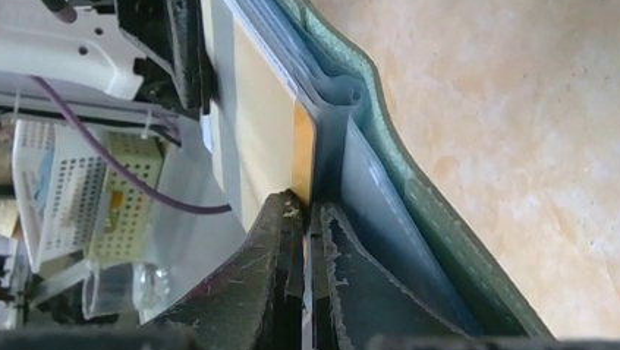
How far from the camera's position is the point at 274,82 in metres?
0.132

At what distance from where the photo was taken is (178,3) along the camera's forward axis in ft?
0.564

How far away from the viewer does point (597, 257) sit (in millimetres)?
291

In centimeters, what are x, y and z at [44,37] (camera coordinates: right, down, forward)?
(-19.0, -9.9, 45.1)

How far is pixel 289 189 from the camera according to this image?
142 millimetres

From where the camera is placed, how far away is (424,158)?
0.413m

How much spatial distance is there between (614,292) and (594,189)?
0.047m

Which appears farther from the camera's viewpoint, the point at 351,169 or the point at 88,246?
the point at 88,246

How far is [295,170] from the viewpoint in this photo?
0.137 metres

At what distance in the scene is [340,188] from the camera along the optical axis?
13.2cm

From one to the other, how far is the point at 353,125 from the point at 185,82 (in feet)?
0.232

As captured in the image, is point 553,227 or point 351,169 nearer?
point 351,169

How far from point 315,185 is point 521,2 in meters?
0.259

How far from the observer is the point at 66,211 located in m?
0.983

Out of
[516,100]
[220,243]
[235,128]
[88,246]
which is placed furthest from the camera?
[88,246]

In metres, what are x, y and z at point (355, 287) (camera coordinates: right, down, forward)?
(0.006, 0.016, 0.090)

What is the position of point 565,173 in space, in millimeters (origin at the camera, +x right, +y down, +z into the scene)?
(126, -1, 310)

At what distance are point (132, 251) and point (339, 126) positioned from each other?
955 mm

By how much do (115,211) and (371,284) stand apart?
955 mm

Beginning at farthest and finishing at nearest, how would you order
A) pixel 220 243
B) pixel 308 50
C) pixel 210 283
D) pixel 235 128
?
pixel 220 243 > pixel 235 128 > pixel 308 50 > pixel 210 283

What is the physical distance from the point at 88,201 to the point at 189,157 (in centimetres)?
22.0

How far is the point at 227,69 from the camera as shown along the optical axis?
15.6cm

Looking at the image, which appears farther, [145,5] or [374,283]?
[145,5]
